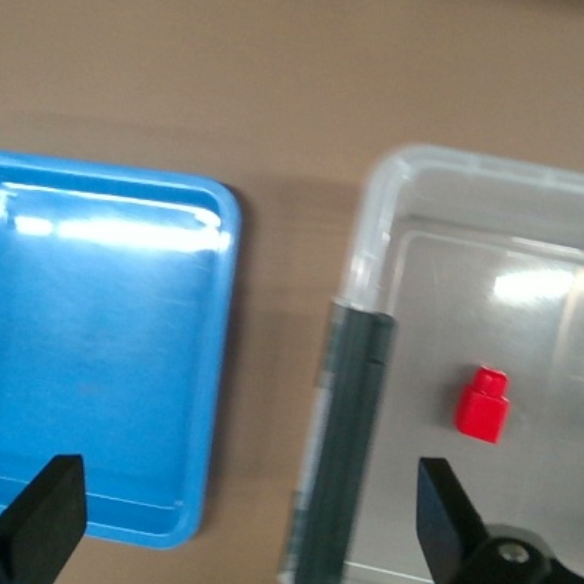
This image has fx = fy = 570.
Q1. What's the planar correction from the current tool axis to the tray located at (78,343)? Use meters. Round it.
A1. left: 0.19, then down: 0.03

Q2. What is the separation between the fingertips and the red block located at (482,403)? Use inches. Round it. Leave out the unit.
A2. 14

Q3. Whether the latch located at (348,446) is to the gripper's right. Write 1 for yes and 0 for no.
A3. 1

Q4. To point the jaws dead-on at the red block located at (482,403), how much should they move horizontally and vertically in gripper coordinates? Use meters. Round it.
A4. right: 0.17, then down: 0.07

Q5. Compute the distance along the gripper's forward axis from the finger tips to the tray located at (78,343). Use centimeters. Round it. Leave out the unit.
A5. 37

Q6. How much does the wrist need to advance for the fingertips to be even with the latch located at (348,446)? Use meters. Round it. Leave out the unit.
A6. 0.17

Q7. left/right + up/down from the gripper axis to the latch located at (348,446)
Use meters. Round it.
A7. right: 0.05, then down: 0.06

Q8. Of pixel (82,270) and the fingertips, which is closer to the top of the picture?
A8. pixel (82,270)

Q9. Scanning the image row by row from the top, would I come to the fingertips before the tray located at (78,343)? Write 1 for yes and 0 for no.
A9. 0

